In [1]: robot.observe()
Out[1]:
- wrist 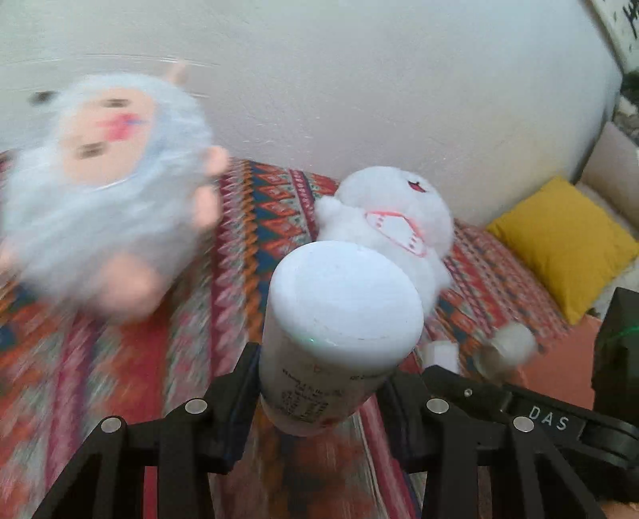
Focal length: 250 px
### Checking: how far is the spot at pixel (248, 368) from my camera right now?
From where the picture was taken, the spot at pixel (248, 368) is about 87 millimeters away.

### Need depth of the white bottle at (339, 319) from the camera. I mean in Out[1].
The image puts the white bottle at (339, 319) at a depth of 64 millimeters.

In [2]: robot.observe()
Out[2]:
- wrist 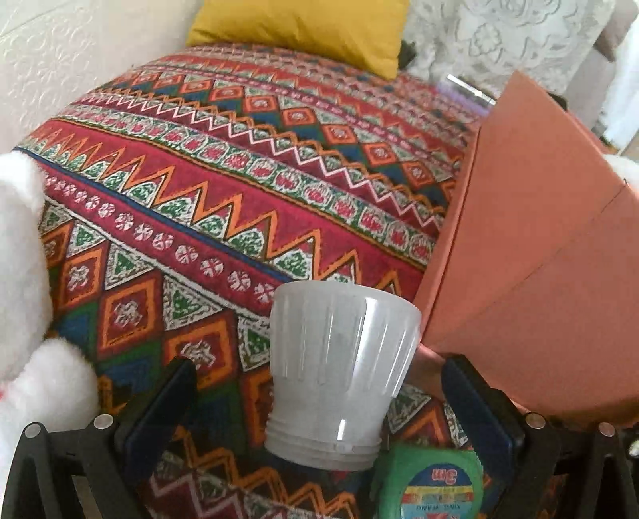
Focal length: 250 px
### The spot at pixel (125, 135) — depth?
Measured from the camera, the spot at pixel (125, 135) is 156 millimeters away.

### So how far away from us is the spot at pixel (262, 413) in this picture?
The image puts the spot at pixel (262, 413) at a depth of 100 millimeters.

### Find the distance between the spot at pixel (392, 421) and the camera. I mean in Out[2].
The z-distance from the camera to the spot at pixel (392, 421) is 112 millimeters.

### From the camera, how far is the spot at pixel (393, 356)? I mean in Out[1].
The image puts the spot at pixel (393, 356) at a depth of 61 millimeters.

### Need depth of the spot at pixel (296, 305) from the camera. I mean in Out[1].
Measured from the camera, the spot at pixel (296, 305) is 64 millimeters away.

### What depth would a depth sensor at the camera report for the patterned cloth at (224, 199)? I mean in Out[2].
The depth at the patterned cloth at (224, 199) is 150 millimeters.

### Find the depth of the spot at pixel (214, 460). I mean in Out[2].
The spot at pixel (214, 460) appears at a camera distance of 81 millimeters.

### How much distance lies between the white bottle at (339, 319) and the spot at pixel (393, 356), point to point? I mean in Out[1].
Straight-line distance, the white bottle at (339, 319) to the spot at pixel (393, 356): 18 millimeters.

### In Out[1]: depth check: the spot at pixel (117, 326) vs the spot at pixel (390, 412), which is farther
Of the spot at pixel (117, 326) and the spot at pixel (390, 412), the one with the larger depth is the spot at pixel (117, 326).

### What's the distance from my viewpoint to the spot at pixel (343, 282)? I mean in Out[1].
The spot at pixel (343, 282) has a depth from the camera of 73 millimeters.

